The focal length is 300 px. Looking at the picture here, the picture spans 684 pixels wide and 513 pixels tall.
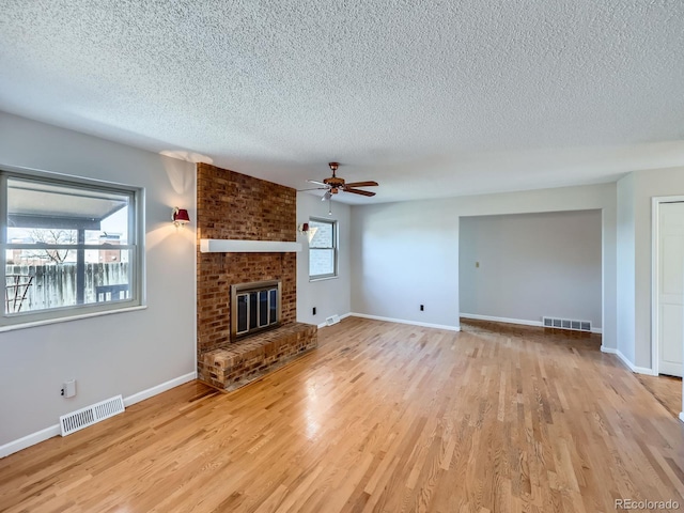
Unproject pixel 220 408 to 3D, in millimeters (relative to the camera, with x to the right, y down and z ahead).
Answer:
(-1164, 1462, 2869)

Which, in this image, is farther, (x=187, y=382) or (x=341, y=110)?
(x=187, y=382)

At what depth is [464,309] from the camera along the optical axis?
6.70m

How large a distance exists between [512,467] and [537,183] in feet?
12.5

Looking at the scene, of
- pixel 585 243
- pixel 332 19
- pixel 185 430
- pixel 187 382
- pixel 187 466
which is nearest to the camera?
pixel 332 19

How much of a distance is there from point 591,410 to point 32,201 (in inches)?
206

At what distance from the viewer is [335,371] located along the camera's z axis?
371 centimetres

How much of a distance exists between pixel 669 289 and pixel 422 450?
367cm

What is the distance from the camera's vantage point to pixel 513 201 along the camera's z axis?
501 centimetres

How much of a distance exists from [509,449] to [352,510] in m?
1.32

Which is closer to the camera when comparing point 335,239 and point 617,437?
point 617,437

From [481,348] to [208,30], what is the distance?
4.90 m

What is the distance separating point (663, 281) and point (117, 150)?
6.14 meters

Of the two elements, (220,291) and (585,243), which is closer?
(220,291)

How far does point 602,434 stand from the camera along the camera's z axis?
2.44 metres

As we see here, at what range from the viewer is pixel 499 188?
4.77 m

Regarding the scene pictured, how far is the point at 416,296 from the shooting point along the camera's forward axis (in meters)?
5.98

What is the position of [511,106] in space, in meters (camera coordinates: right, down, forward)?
(1.17, -1.04, 2.06)

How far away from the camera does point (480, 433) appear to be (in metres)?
2.48

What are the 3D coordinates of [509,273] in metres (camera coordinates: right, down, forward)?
(3.45, 0.34, 6.16)

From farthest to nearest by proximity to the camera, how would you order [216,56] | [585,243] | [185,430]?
1. [585,243]
2. [185,430]
3. [216,56]

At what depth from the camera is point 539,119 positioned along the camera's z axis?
2.26 metres

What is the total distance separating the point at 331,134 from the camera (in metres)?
2.61
